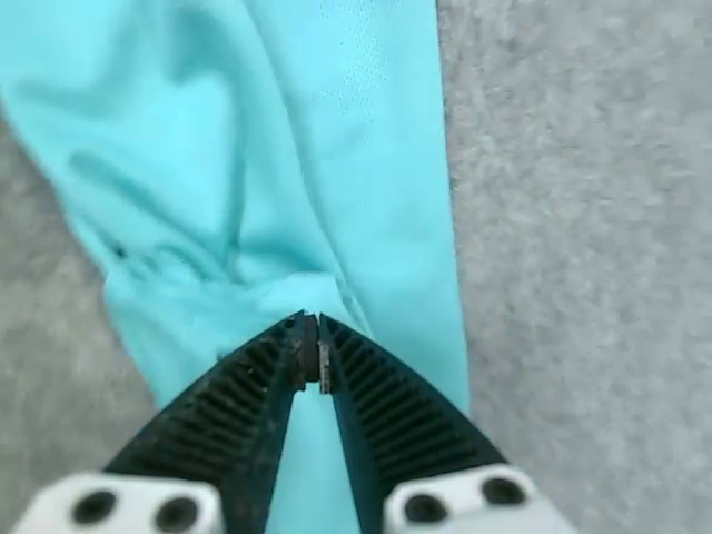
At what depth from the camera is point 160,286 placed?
15.5 cm

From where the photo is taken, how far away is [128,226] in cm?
15.0

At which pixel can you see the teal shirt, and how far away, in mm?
(277, 167), 156 mm

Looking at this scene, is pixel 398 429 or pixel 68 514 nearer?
pixel 68 514

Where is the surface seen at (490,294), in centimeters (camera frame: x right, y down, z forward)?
(5.4, 1.3, 19.5)

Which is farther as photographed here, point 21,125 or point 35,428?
point 35,428

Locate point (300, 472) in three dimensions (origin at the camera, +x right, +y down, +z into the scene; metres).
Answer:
(-0.018, 0.079, 0.189)

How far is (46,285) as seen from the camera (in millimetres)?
164

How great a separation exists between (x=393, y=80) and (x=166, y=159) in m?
0.08

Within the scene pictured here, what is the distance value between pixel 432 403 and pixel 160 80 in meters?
0.12

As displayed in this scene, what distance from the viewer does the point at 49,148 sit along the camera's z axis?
0.14m

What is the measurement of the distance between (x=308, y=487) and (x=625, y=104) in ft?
0.61

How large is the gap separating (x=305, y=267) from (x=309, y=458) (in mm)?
75

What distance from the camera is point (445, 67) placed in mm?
172

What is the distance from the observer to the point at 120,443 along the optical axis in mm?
182

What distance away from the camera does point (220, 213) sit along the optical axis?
15.4cm

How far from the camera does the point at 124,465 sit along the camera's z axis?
8.2cm
